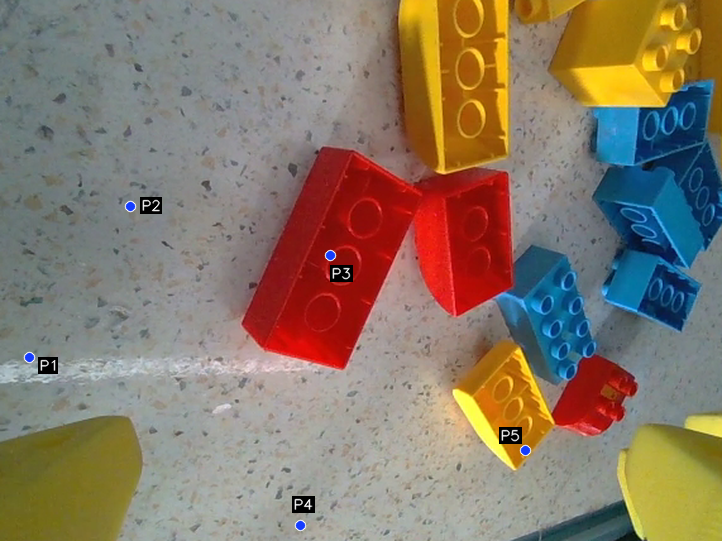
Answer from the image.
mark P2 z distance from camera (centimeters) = 13.7
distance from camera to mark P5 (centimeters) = 23.8
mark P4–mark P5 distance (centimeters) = 11.2
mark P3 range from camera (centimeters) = 15.0
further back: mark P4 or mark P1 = mark P4
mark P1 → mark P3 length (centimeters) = 8.7
